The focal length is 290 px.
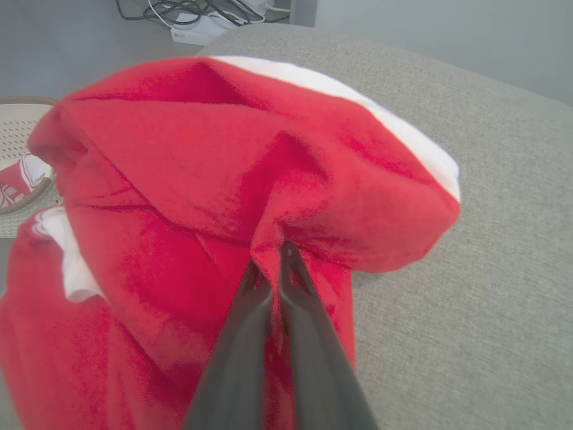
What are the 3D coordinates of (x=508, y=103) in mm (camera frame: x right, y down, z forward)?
(187, -94, 247)

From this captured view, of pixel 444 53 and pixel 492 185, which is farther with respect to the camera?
pixel 444 53

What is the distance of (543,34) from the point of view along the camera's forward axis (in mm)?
449

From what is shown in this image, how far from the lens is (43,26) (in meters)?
0.947

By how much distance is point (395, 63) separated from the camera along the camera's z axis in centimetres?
26.4

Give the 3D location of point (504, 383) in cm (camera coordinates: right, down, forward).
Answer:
(11.3, 8.7, 14.4)

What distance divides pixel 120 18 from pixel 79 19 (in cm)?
13.4

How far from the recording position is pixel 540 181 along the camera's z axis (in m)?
0.205

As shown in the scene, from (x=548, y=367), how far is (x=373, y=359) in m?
0.095

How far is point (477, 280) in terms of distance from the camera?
168 millimetres

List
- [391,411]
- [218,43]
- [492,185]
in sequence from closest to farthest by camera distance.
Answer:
[391,411], [492,185], [218,43]

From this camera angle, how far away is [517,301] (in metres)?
0.163

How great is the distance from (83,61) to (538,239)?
3.801ft

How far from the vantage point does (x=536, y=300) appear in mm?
164

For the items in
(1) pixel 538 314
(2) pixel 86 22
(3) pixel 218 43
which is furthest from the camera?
(2) pixel 86 22

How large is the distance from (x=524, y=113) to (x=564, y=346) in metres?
0.184

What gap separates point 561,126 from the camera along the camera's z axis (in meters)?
0.237

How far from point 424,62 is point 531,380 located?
0.257m

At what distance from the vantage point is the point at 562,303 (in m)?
0.163

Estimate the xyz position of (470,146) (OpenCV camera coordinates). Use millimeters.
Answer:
(135, -50, 217)

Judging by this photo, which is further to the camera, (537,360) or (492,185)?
(492,185)

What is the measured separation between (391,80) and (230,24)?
83.9cm

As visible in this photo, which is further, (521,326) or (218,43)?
(218,43)
